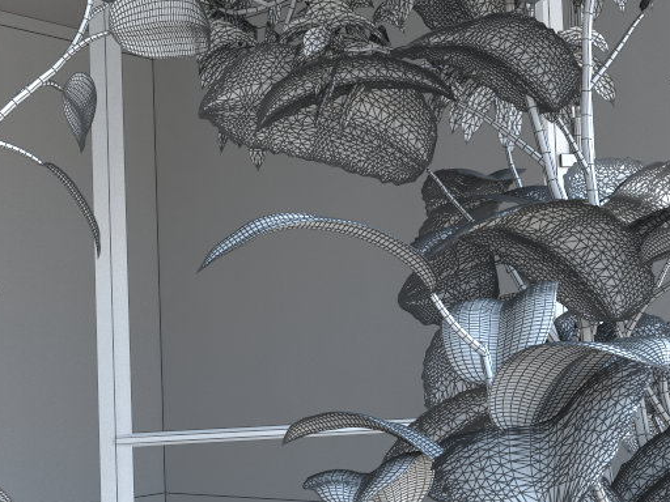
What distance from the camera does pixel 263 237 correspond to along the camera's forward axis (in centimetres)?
855

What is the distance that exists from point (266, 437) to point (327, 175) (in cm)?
629

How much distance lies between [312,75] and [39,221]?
743 cm

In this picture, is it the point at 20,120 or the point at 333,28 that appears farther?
the point at 20,120

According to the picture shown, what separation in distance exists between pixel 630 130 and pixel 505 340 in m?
6.01

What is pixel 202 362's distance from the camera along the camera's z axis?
892cm

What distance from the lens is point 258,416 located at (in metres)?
8.49

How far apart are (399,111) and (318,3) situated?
6.7 inches

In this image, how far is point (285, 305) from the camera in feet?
27.4

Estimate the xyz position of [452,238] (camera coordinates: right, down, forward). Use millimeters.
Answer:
(104, -11, 1024)

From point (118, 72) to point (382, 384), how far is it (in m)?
5.95

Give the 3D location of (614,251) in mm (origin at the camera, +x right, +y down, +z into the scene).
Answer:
(282, 1, 1156)

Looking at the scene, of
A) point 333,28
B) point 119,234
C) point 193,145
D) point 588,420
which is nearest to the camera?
point 588,420

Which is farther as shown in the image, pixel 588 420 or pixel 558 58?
pixel 558 58

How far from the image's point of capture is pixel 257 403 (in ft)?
27.9

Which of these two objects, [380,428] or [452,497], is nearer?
[452,497]

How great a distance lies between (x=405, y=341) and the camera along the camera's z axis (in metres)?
7.63

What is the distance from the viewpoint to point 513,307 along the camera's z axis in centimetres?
89

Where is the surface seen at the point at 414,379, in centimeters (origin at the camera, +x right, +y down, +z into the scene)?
(52, 85, 756)

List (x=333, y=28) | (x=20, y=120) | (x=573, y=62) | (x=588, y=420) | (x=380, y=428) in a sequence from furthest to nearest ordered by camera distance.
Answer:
(x=20, y=120), (x=333, y=28), (x=573, y=62), (x=380, y=428), (x=588, y=420)

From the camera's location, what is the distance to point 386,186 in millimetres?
7800

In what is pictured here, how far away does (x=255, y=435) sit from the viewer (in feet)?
6.30

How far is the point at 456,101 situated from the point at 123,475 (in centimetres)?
89
